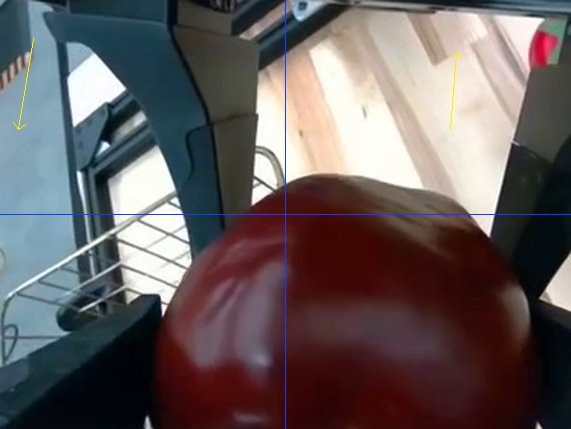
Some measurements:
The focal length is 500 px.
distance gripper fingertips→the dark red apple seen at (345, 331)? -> 1.5 in
